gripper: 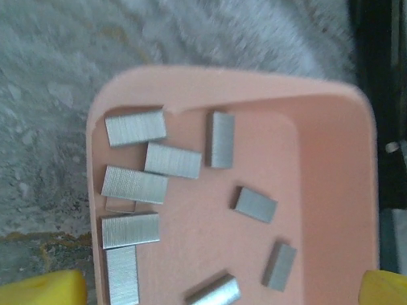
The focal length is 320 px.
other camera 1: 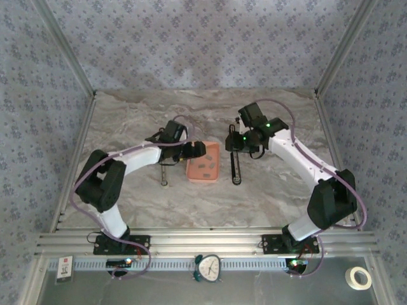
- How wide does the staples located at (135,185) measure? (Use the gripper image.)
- 0.012 m
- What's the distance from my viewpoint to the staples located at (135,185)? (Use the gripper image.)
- 0.133 m
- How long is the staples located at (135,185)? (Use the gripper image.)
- 0.026 m
